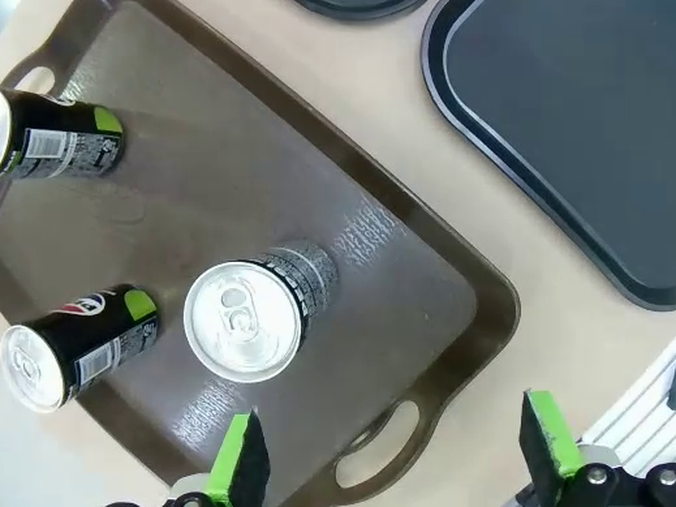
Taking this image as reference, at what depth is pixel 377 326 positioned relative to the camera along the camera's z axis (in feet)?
1.00

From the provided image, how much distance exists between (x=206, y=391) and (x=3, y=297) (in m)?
0.20

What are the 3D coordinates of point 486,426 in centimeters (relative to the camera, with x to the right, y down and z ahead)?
(10.4, 12.2, 30.7)

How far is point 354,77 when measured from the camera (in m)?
0.29

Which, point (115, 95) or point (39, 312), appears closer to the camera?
point (115, 95)

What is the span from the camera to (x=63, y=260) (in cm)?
33.5

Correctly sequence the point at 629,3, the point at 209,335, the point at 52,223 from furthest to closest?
the point at 52,223 > the point at 629,3 > the point at 209,335

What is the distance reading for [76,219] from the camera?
0.33 m

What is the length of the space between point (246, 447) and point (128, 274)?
0.25 meters

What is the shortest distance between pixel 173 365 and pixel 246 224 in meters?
0.12

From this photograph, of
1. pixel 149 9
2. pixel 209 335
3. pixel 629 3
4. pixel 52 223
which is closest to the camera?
pixel 209 335

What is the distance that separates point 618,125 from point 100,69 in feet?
1.20

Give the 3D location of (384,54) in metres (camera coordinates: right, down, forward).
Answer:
(0.029, -0.126, 0.281)

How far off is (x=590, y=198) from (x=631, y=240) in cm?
4.1

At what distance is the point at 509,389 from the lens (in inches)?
11.82

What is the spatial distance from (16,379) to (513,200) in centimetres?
31.9

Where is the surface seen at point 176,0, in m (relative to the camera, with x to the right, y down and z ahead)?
(-0.115, -0.180, 0.289)

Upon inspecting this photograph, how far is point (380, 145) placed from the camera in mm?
290

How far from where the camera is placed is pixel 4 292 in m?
0.34

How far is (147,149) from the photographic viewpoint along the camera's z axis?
310 mm

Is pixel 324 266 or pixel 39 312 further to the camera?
pixel 39 312

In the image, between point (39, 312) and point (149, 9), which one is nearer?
point (149, 9)

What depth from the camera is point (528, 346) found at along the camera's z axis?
0.29 metres
